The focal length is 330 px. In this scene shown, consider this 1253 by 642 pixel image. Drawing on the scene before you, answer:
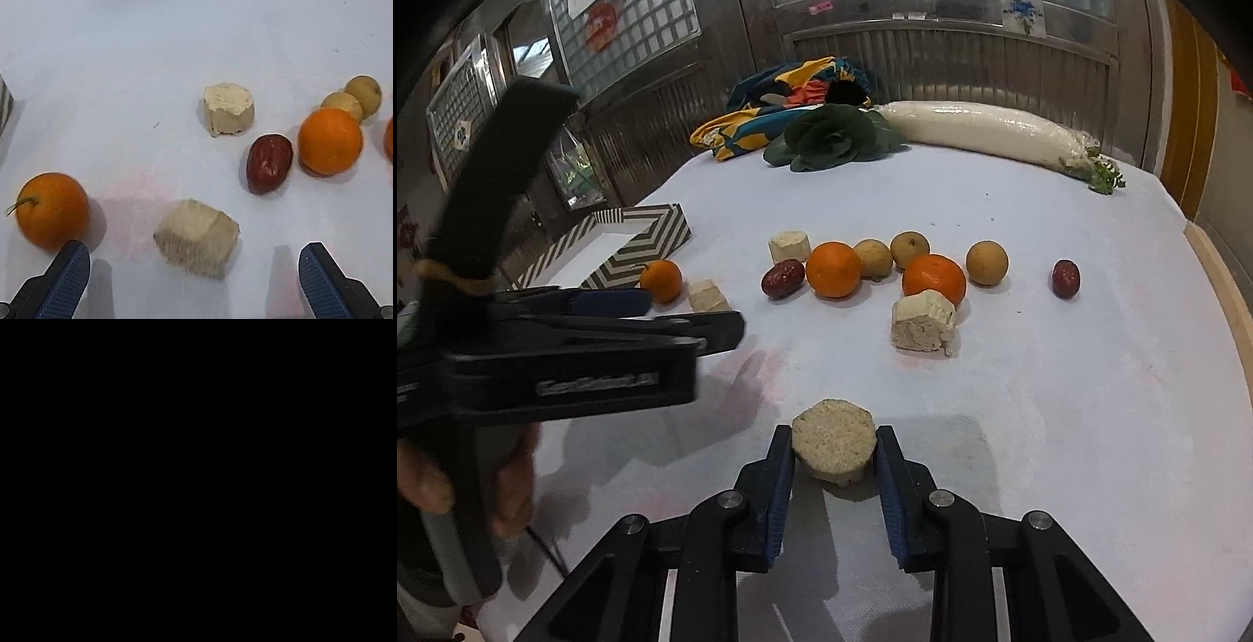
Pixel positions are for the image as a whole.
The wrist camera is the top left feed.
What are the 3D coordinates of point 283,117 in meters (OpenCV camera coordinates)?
(0.048, -0.023, 0.175)

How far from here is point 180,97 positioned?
181 mm

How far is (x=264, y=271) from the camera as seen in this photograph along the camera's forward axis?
0.129 m

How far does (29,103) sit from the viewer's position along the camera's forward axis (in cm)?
17.8

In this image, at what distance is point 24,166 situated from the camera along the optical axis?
6.04 inches

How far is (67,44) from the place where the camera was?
209 millimetres

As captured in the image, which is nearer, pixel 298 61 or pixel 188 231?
pixel 188 231

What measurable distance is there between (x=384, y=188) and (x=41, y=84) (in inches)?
8.19

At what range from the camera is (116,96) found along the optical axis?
18.1 cm

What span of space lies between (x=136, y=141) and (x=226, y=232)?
0.235 feet

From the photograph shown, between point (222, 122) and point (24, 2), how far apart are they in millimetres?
233

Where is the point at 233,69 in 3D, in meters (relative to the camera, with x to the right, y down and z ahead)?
(0.023, -0.055, 0.196)

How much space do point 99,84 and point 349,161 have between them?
0.472 feet

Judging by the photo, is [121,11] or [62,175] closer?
[62,175]

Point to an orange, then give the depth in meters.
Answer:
(53, 211), 0.113 meters

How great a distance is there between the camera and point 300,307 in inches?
4.73

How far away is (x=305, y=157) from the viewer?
148 millimetres

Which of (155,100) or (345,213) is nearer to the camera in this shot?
(345,213)
